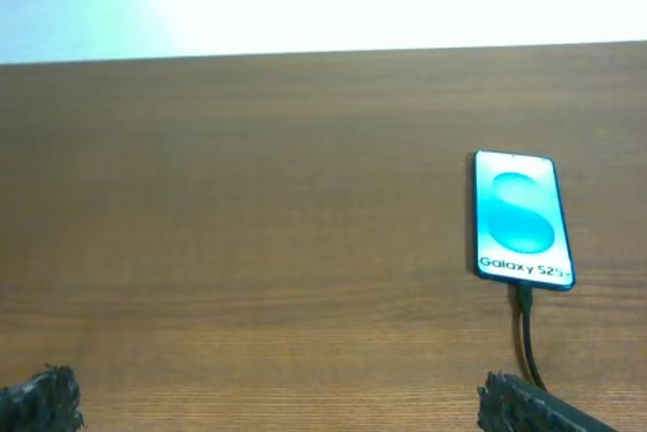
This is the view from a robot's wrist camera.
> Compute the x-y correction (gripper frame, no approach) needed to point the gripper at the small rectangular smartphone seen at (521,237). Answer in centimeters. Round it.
right by 20cm / down by 9cm
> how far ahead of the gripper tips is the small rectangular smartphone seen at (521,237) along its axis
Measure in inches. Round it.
roughly 11in
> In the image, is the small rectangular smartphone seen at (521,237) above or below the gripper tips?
above
